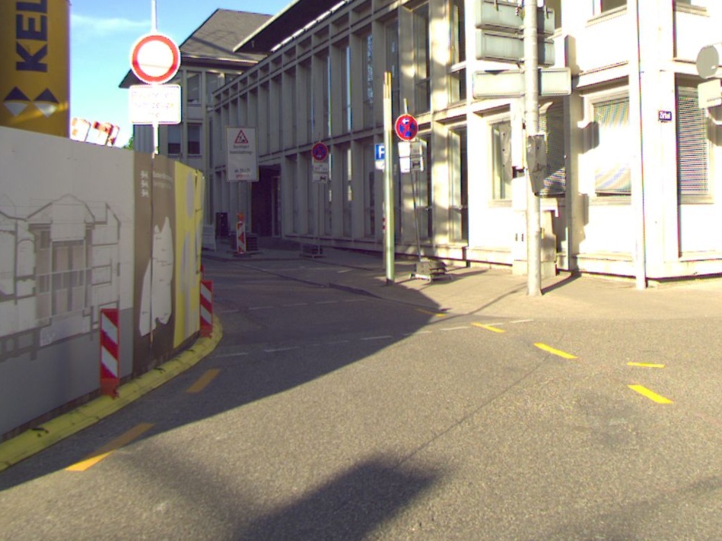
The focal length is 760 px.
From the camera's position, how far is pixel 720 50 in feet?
49.5

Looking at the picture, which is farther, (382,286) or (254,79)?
(254,79)

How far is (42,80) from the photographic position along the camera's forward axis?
22950 mm

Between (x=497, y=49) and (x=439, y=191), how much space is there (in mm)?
8374

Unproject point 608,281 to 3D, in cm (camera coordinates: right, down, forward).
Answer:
(485, 20, 1494)

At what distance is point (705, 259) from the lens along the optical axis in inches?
577

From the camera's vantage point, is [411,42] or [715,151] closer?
[715,151]

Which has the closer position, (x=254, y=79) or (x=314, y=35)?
(x=314, y=35)

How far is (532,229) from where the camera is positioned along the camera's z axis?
533 inches

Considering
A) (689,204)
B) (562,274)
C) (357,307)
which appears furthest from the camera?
(562,274)

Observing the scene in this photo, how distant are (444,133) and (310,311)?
1071cm

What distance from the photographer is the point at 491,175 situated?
63.8ft

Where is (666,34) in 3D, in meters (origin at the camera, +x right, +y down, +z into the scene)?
(5.76, -4.27, 13.91)

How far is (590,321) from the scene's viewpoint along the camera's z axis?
1047 cm

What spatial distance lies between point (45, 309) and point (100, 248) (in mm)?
879

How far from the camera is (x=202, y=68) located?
48.6 m

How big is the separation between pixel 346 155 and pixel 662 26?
15838mm

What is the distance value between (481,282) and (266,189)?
24.7m

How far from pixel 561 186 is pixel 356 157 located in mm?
10877

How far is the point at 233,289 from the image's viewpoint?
15.6 metres

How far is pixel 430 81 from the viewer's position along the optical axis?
69.5 ft

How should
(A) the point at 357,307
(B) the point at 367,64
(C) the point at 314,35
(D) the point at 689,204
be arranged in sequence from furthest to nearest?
(C) the point at 314,35 > (B) the point at 367,64 > (D) the point at 689,204 > (A) the point at 357,307

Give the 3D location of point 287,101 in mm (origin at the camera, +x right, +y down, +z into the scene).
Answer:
(-3279, -7362, 33521)
